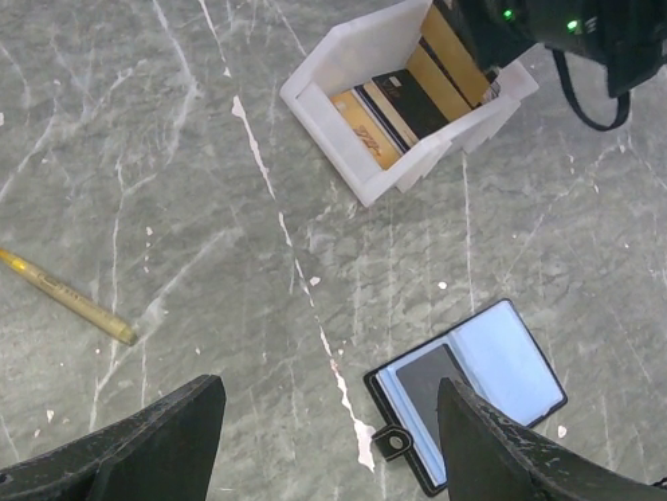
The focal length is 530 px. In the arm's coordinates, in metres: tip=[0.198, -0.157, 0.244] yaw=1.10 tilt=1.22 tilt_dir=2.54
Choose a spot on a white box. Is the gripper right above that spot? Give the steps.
White box: at (365, 47)
Going straight down, the gripper lands at: (246, 459)
Error right in the image ≈ 0.067 m
Error up in the image ≈ 0.327 m
Image right, in the arm's axes = (cos(yaw), sin(yaw)) = (cos(1.10), sin(1.10)) = (0.454, 0.891)
Image up, in the arm's axes = (-sin(yaw), cos(yaw)) = (-0.891, 0.454)
Move = error right × image right + error up × image up = 0.067 × (0.454, 0.891) + 0.327 × (-0.891, 0.454) = (-0.261, 0.208) m
Target = tip + move = (0.198, -0.157) + (-0.261, 0.208) = (-0.063, 0.051) m
Distance to move = √((-0.261)² + 0.208²) = 0.334 m
Lined up (within 0.02 m)? 0.334 ≥ 0.02, so no
